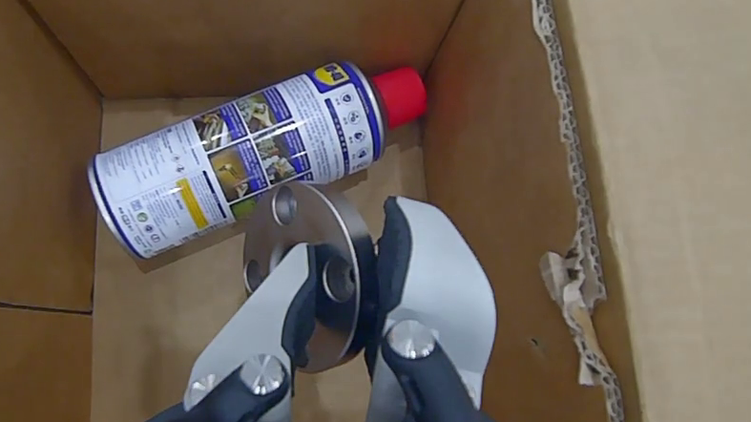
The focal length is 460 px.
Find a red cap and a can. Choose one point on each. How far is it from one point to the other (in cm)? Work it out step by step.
Red cap: at (400, 90), depth ~ 26.7 cm
Can: at (176, 184), depth ~ 23.6 cm
Gap across the image ~ 13.7 cm
Depth gap = 26.7 - 23.6 = 3.1 cm
Total distance = sqrt(gap across the image**2 + depth gap**2) = sqrt(13.7**2 + 3.1**2) = 14.0 cm
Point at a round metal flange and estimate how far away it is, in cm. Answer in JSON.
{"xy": [290, 216], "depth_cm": 13.9}
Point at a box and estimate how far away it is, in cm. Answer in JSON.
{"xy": [684, 103], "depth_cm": 14.2}
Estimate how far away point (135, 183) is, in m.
0.234
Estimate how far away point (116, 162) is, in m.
0.237
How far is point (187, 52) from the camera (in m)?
0.261
